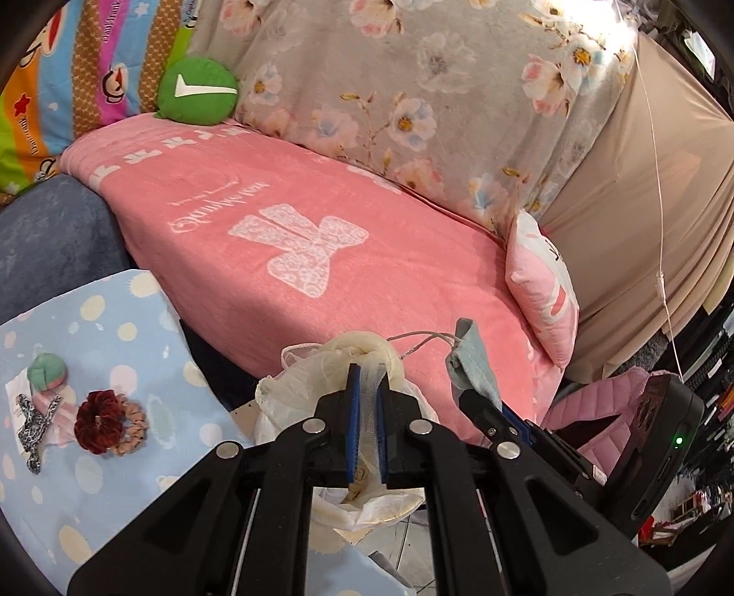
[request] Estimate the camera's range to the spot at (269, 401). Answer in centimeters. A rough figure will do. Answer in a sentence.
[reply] Relative to the camera, the spot at (269, 401) sits at a depth of 14 centimeters.
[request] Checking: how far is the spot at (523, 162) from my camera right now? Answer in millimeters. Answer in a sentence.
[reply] The z-distance from the camera to the spot at (523, 162) is 726 millimeters.
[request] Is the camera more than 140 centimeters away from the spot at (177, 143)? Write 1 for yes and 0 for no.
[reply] 0
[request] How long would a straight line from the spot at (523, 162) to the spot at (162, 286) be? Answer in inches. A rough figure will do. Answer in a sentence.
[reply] The spot at (523, 162) and the spot at (162, 286) are 41 inches apart.
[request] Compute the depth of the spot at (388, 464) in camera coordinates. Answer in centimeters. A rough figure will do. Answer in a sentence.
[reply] In camera coordinates, the spot at (388, 464) has a depth of 7 centimeters.
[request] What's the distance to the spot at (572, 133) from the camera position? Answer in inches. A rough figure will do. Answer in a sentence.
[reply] The distance from the camera to the spot at (572, 133) is 23 inches.
